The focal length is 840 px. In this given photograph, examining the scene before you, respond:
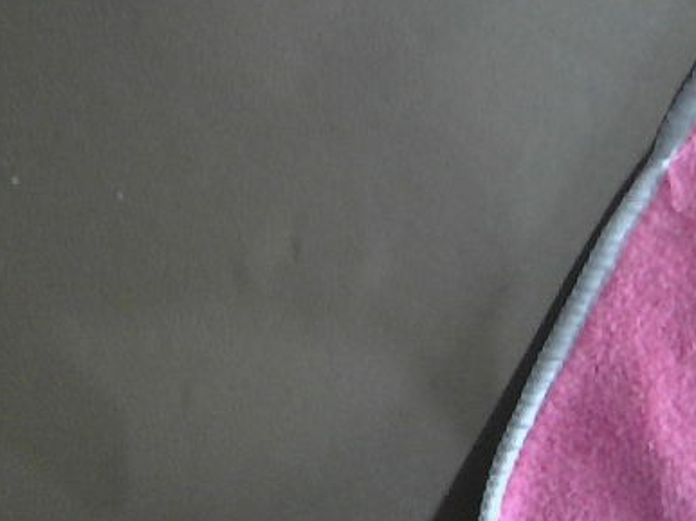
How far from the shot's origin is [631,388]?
19.8 centimetres

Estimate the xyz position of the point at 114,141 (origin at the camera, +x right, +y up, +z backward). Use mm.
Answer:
(-48, 25, -174)

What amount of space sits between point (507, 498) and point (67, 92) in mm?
132

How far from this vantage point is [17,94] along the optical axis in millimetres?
169

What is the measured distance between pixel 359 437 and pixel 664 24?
11.9 centimetres

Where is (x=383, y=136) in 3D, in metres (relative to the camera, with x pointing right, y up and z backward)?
(0.008, 0.028, -0.184)

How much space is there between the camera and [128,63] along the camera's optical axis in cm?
17.2

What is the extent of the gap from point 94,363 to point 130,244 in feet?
0.086

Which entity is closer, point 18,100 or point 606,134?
point 18,100

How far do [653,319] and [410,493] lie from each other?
0.230 ft

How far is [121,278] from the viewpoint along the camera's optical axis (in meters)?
0.179

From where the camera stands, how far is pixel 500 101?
0.614ft

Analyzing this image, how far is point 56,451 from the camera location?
0.596 ft

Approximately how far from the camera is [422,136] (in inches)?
7.30

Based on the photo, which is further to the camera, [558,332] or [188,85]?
[558,332]

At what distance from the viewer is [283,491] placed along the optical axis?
192 mm

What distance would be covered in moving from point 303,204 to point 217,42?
0.128 ft

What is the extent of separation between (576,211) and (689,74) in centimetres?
4.3

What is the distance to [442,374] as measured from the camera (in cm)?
19.5

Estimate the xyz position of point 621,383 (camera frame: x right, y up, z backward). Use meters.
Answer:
(0.064, -0.029, -0.198)
